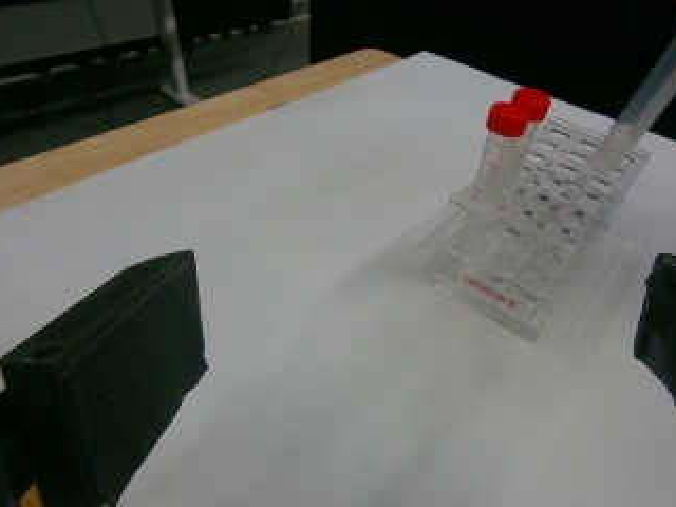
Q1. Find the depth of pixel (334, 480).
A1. 21.6cm

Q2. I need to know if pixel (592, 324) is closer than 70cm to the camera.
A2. yep

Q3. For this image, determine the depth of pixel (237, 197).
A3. 37.7cm

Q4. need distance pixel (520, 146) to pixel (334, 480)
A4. 19.7cm

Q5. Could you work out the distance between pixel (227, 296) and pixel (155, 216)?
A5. 10.2cm

